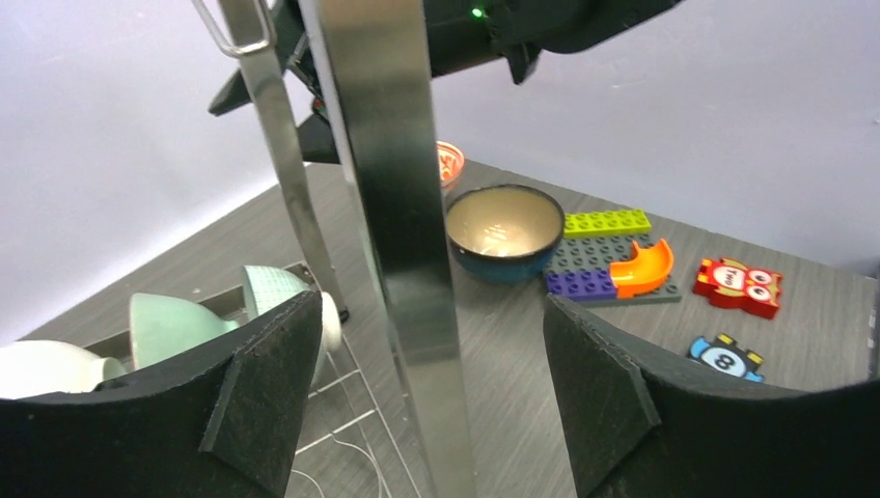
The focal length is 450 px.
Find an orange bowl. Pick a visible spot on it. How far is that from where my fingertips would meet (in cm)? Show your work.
Where the fingertips would meet: pixel (432, 305), depth: about 14.9 cm
Orange bowl: pixel (450, 158), depth: about 59.0 cm
Ahead = object depth - fingertip depth = 59.0 - 14.9 = 44.1 cm
Right of the fingertips: about 1.7 cm
Down from the fingertips: about -14.1 cm
Total distance = sqrt(ahead^2 + right^2 + down^2) = sqrt(44.1^2 + 1.7^2 + (-14.1)^2) = 46.3 cm
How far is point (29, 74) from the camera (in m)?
0.44
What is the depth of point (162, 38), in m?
0.52
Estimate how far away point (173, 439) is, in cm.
6.4
